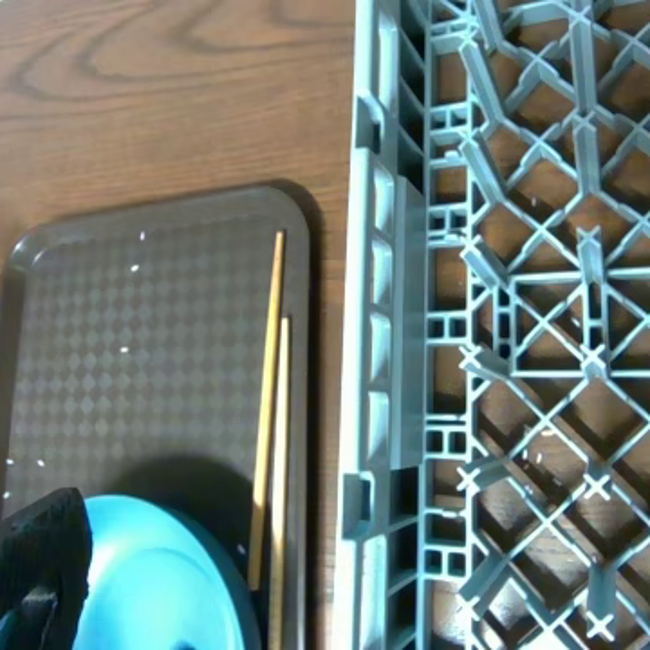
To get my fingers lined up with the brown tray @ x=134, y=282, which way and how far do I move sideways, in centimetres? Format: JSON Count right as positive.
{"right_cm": -19.4}
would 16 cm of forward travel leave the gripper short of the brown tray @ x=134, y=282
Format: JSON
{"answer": true}
